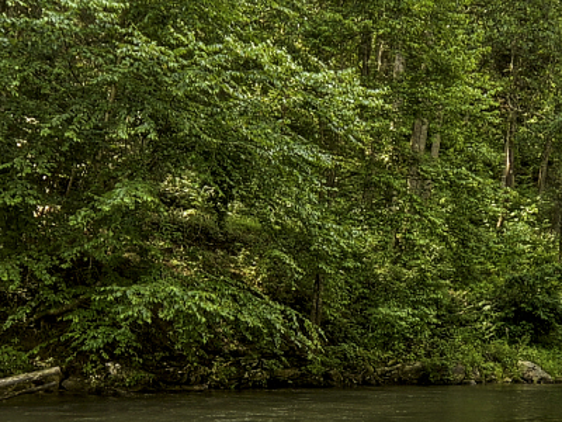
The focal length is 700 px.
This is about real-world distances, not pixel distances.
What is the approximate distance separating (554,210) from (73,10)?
1481cm

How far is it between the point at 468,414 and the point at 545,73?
46.7 ft

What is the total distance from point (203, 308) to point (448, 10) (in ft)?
31.7

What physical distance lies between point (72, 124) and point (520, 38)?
1324 cm

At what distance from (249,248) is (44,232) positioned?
3.59m

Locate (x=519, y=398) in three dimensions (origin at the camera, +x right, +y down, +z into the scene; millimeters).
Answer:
(4511, 3535, 12399)

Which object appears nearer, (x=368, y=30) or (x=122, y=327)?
(x=122, y=327)

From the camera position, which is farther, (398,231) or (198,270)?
(398,231)

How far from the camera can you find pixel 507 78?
870 inches

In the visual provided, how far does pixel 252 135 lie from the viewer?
12201mm

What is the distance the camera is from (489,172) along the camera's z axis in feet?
70.1

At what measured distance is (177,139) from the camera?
495 inches

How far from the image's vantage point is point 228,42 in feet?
39.2

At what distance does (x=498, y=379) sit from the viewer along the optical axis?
15489 mm

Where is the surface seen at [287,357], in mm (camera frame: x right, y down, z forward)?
(220, 2918, 13945)

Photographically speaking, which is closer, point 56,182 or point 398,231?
point 56,182

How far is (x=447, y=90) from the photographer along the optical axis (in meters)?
16.4

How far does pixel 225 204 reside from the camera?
13238 mm

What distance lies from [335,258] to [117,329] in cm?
423

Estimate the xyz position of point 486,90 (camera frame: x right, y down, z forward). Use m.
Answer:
(5.58, -3.19, 18.53)

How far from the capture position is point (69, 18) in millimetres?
11354
